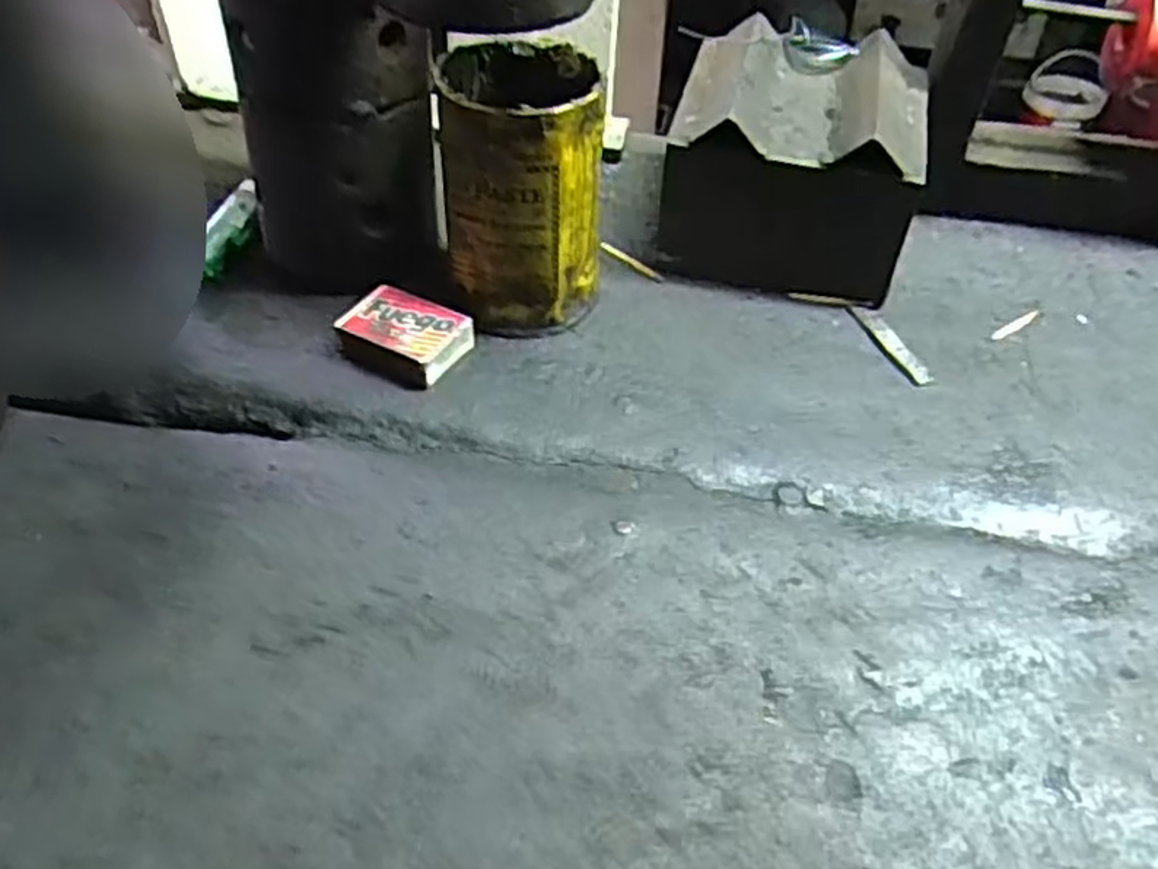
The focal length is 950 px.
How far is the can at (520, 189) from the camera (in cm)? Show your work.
Edge pixels: (522, 40), (522, 337)
Real size ≈ 13.7 cm
Size in pixels = 337 - 40 = 297 px
Distance from the camera = focal length × real size / size in pixels = 950 × 13.7 / 297 = 43.8 cm
